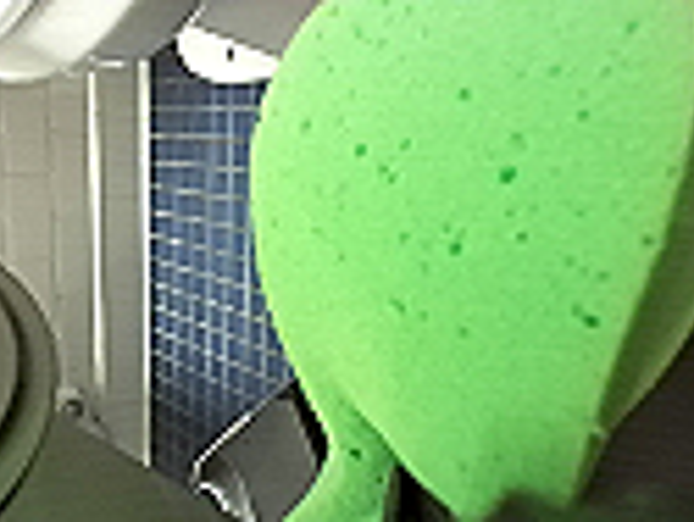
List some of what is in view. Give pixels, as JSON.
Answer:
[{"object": "bright green sponge", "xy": [496, 236]}]

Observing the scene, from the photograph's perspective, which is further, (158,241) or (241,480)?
(158,241)

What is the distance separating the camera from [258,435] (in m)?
0.491

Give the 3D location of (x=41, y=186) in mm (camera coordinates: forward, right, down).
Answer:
(946, -583, -143)

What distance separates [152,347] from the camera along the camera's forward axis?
1.147 meters

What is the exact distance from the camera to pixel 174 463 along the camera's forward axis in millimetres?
1139

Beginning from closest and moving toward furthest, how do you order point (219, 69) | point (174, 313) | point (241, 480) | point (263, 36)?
point (241, 480) → point (263, 36) → point (219, 69) → point (174, 313)

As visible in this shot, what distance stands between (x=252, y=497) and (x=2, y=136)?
0.797m

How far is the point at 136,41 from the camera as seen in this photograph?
0.449 m

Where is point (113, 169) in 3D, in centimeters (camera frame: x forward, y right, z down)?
(104.8, -49.4, -19.5)

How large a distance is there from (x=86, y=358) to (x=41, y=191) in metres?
0.358

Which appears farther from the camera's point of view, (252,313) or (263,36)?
(252,313)

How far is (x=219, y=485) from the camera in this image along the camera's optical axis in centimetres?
52.7

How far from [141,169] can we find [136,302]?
0.994ft

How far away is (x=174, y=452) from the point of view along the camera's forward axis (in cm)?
113.4

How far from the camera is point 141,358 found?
116.1 cm

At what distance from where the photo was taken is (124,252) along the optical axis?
1.094 m

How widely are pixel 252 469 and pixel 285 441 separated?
66 mm
